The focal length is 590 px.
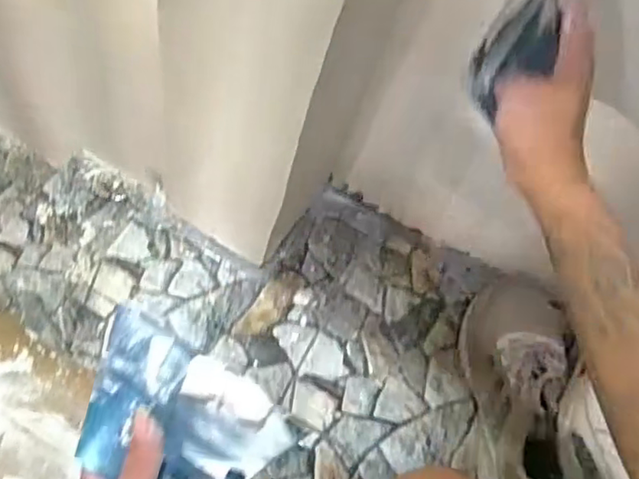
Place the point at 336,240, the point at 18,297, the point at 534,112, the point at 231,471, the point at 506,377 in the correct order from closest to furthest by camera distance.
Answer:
the point at 231,471 → the point at 534,112 → the point at 506,377 → the point at 336,240 → the point at 18,297

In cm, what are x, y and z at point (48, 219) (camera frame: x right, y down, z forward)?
(-51.8, -3.9, 106.1)

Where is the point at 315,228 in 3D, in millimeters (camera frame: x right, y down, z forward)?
(-11, -18, 866)

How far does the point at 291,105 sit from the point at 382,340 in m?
0.38

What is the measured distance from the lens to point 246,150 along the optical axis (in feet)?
2.11

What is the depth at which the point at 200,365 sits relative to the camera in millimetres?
375

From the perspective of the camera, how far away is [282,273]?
32.43 inches

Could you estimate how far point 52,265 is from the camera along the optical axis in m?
1.02

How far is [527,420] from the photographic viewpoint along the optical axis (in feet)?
2.32

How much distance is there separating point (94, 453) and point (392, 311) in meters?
0.53

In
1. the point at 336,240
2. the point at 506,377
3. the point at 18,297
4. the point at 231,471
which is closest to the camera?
the point at 231,471

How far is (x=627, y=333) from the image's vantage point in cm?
38.5

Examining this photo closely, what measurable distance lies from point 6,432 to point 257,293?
35.5 cm

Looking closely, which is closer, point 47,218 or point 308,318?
point 308,318

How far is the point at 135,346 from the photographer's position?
1.235 feet

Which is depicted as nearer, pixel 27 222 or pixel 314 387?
pixel 314 387

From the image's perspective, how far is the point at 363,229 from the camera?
88.7 centimetres

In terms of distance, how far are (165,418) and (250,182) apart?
364 millimetres

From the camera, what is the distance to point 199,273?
0.80 metres

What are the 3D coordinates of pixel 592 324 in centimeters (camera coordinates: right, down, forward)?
(15.8, 5.0, 39.7)

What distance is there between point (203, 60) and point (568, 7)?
309 mm

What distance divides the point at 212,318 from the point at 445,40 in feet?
1.42

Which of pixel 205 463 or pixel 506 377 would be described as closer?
pixel 205 463
